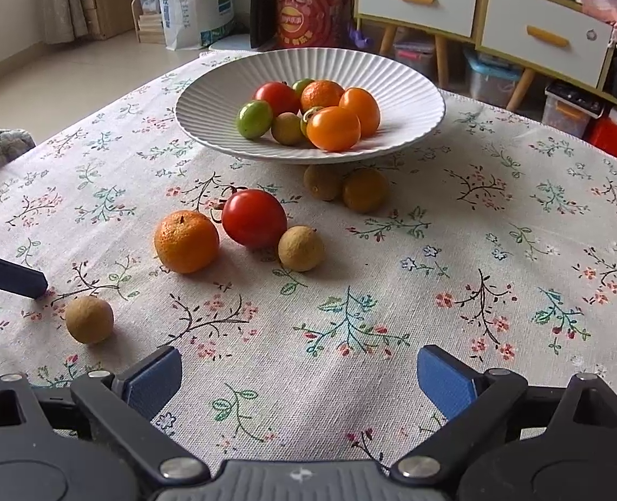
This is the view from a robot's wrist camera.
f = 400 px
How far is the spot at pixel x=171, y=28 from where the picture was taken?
Roughly 141.0 centimetres.
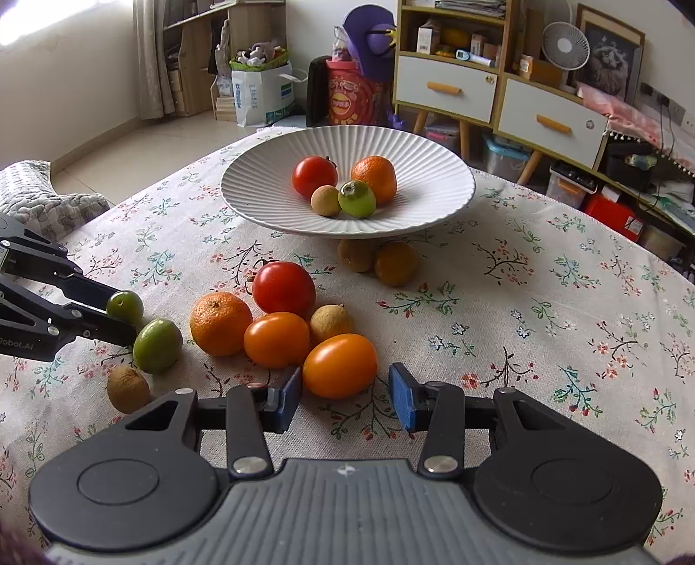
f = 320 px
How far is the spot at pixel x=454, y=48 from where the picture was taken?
Roughly 85.8 centimetres.
